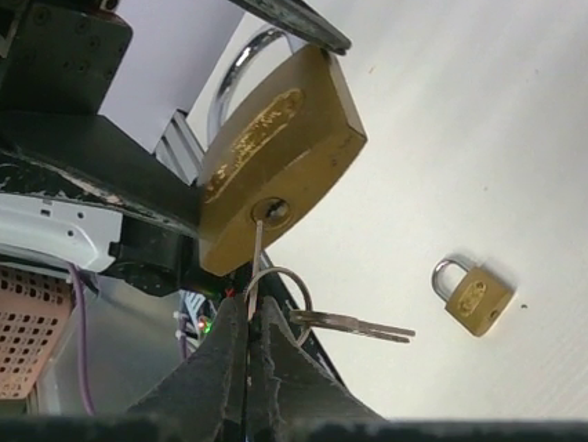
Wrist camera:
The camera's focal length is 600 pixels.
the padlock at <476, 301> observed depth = 39.4 centimeters
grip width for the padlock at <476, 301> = 3.8 centimeters
